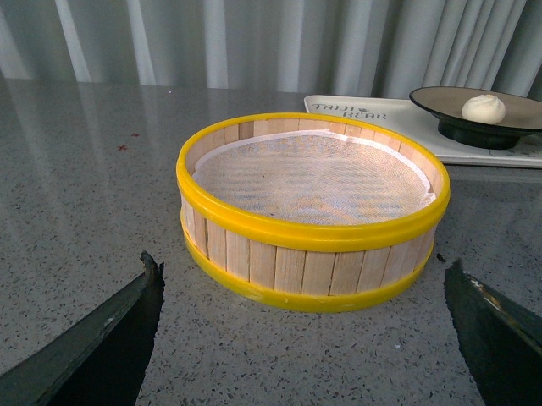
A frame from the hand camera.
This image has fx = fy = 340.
Estimate how much forward motion is left before the fingertips draw level with the round wooden steamer basket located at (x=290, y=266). 8.1 cm or so.
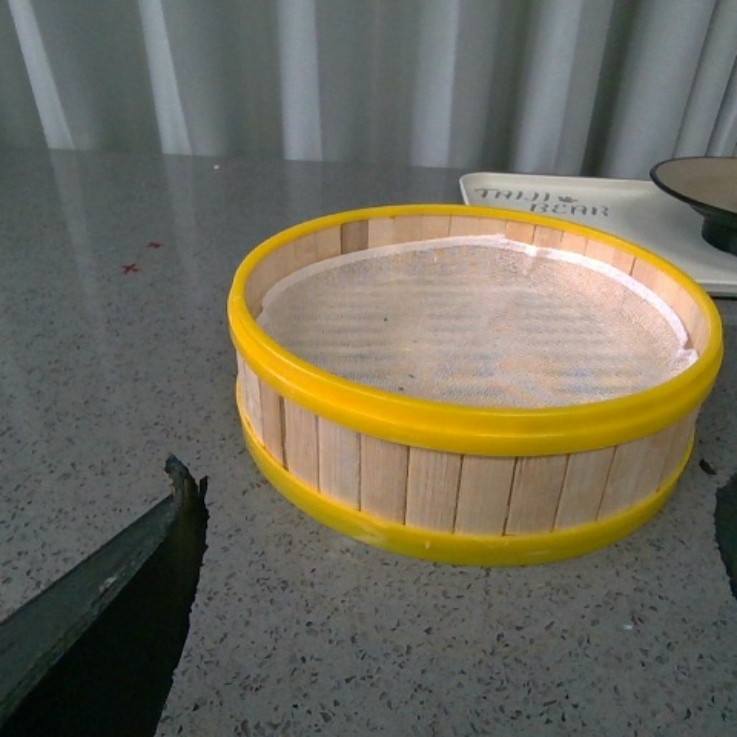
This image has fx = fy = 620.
Estimate how much forward motion is left before the fingertips draw level with the round wooden steamer basket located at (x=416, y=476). 8.3 cm or so.
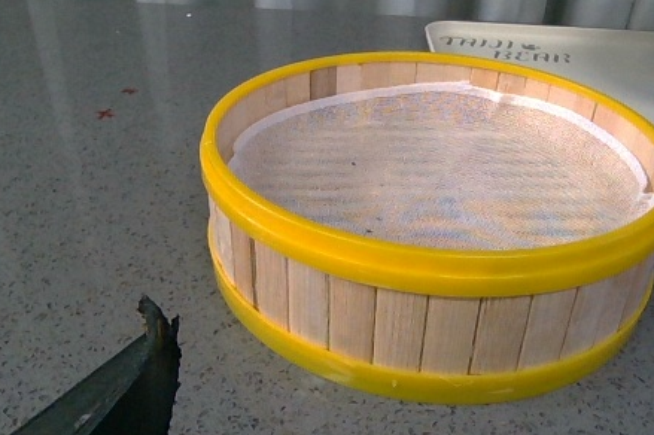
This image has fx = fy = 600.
Estimate how much forward motion is left before the fingertips draw level with the round wooden steamer basket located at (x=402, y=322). 8.1 cm or so.
